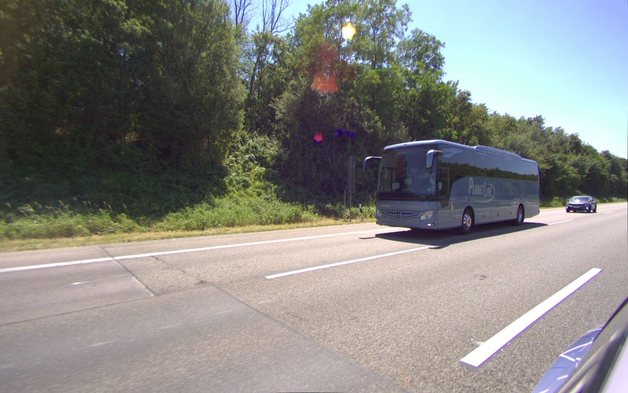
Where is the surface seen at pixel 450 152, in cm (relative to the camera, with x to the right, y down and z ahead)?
(508, -140, 1172)

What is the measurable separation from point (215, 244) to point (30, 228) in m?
6.71

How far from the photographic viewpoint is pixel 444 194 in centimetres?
1127

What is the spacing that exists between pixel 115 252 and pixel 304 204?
12127 millimetres

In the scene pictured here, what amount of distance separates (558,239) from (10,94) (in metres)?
21.1

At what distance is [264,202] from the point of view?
17.8 m

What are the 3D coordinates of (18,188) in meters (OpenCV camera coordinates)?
(-11.56, -0.16, 12.88)

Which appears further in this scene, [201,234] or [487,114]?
[487,114]

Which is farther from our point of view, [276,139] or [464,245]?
[276,139]

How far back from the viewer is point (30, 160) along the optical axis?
14.6m

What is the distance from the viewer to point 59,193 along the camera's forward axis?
1349 centimetres

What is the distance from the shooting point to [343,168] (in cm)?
2318

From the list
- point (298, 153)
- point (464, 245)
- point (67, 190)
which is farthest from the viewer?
point (298, 153)

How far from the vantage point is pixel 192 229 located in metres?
14.0

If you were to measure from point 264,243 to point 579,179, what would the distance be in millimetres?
85592

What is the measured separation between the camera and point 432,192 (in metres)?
11.2

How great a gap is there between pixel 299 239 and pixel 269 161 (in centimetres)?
1334

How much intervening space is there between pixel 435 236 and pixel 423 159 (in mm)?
4513

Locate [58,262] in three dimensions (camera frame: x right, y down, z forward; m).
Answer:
(-5.42, 1.45, 7.00)

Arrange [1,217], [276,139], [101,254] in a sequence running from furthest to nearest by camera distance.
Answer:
[276,139] > [1,217] > [101,254]

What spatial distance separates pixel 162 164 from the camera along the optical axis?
1835 centimetres

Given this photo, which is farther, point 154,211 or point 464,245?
point 154,211

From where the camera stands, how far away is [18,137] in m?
14.7
